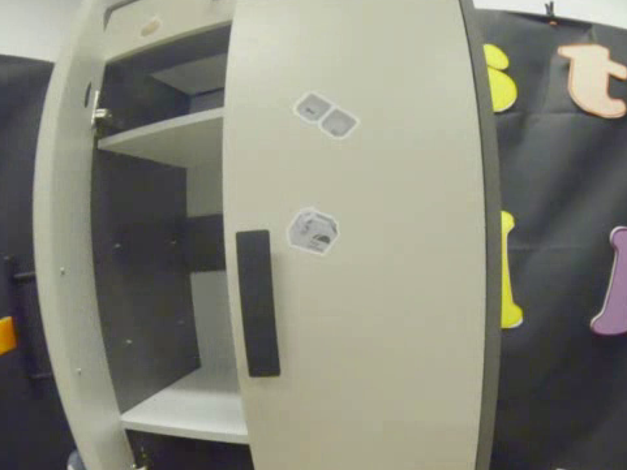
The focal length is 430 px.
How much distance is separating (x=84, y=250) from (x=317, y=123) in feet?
1.163

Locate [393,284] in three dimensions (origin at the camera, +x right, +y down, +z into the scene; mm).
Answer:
(76, 53, 390)

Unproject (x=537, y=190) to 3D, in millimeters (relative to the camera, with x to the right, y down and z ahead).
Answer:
(498, -141, 855)

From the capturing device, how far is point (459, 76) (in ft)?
1.287

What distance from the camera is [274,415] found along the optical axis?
0.397 m

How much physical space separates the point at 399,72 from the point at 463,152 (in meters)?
0.119

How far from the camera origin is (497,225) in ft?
1.249

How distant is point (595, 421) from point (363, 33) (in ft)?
3.507

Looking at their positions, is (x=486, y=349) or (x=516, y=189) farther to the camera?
(x=516, y=189)

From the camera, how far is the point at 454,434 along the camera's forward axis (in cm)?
37.1

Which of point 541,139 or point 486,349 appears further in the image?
point 541,139

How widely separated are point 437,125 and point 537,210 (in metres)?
0.598

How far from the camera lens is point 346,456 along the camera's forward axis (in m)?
0.385

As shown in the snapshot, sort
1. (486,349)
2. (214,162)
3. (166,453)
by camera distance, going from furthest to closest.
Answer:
1. (214,162)
2. (166,453)
3. (486,349)

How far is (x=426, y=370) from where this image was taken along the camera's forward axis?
0.379 meters

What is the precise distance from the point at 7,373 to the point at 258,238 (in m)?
0.979

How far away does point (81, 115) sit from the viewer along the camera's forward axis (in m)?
0.497

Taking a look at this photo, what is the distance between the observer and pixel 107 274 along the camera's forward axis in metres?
0.562

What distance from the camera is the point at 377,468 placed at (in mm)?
380

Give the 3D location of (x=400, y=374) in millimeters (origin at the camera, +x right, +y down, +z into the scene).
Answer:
(86, 155, 383)

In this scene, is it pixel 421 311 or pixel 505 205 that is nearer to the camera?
pixel 421 311

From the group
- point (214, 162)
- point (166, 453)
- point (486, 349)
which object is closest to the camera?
point (486, 349)

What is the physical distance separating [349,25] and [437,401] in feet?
1.560
